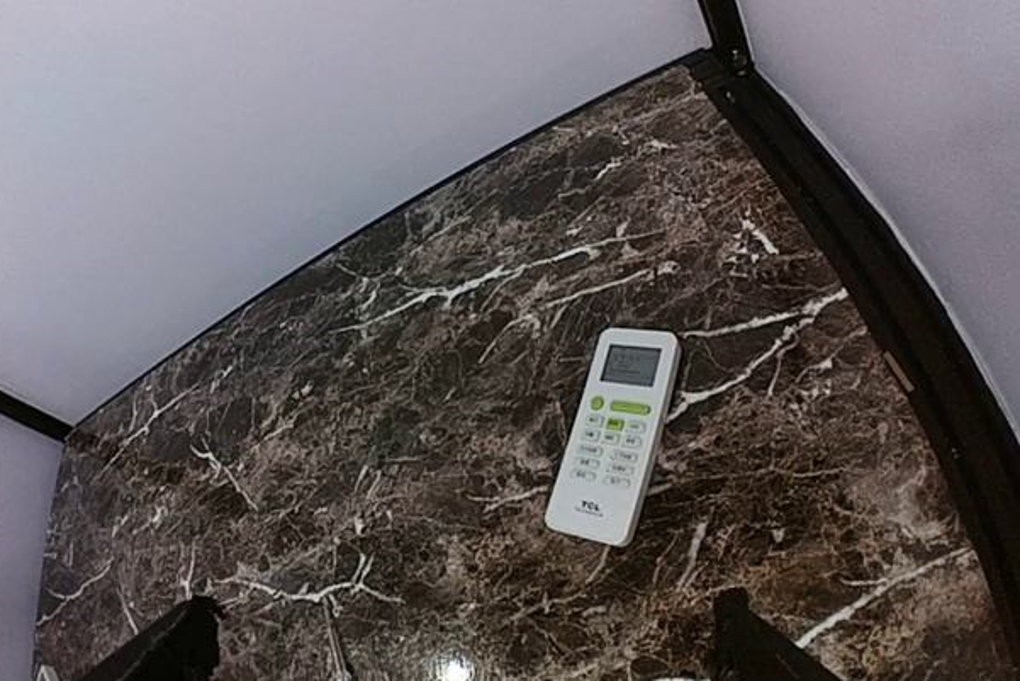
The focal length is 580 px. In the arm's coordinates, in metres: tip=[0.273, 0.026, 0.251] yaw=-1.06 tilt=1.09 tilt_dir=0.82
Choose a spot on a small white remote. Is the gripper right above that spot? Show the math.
Small white remote: at (606, 467)
Where the gripper would land: (695, 651)
Error right in the picture ~ -0.037 m
Error up in the picture ~ 0.115 m
Picture right, in the arm's axes = (cos(yaw), sin(yaw)) = (cos(-1.06), sin(-1.06)) = (0.489, -0.872)
Picture up, in the arm's axes = (-sin(yaw), cos(yaw)) = (0.872, 0.489)
Move = error right * picture right + error up * picture up = -0.037 * (0.489, -0.872) + 0.115 * (0.872, 0.489) = (0.082, 0.088) m
Target = tip + move = (0.273, 0.026) + (0.082, 0.088) = (0.355, 0.114) m
Length of the move = sqrt(0.082**2 + 0.088**2) = 0.120 m
Lined up (within 0.02 m)? 0.120 >= 0.02, so no
